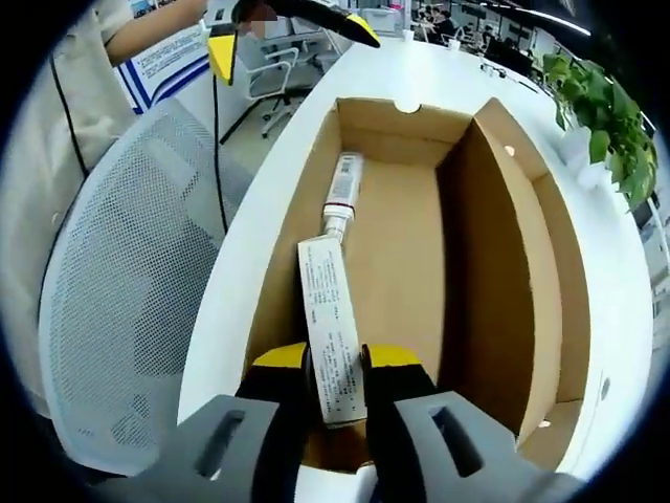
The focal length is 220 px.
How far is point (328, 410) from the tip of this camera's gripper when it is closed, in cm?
4.9

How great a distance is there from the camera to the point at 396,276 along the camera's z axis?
0.19 m

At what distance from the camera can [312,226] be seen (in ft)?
0.57

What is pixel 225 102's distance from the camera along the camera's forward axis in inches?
59.90

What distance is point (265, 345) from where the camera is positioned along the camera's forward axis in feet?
0.35

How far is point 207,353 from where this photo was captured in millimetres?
172

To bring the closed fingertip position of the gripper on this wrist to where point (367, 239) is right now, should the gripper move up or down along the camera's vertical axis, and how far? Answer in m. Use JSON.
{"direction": "up", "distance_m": 0.063}

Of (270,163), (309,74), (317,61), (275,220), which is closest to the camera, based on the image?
(275,220)

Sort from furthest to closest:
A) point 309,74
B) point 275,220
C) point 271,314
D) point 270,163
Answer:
point 309,74 → point 270,163 → point 275,220 → point 271,314

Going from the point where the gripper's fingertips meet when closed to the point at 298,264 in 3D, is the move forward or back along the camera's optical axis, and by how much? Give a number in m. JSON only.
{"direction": "forward", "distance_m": 0.022}

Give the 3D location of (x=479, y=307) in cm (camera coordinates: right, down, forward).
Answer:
(11.3, 4.7, 14.2)

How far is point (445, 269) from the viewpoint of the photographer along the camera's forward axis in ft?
0.62

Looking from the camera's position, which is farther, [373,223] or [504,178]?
[373,223]

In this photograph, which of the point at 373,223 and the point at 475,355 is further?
the point at 373,223

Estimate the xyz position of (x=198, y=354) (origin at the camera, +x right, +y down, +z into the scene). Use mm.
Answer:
(-139, 108, 171)

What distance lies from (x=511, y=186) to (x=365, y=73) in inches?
20.32

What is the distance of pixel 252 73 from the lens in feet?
3.61

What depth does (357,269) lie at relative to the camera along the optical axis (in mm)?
198

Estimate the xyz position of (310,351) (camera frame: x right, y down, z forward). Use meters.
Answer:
(-0.014, 0.056, 0.109)

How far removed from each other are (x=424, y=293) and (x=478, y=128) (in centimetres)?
17.5

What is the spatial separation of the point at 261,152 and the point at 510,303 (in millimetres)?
1717

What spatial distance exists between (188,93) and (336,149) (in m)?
1.75

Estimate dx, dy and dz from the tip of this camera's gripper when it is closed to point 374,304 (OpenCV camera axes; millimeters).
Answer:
(21, -7, 55)

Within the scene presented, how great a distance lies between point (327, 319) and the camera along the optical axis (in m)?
0.12

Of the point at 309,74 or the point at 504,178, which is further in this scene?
the point at 309,74

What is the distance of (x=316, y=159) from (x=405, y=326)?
0.16m

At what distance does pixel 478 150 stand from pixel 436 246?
0.11m
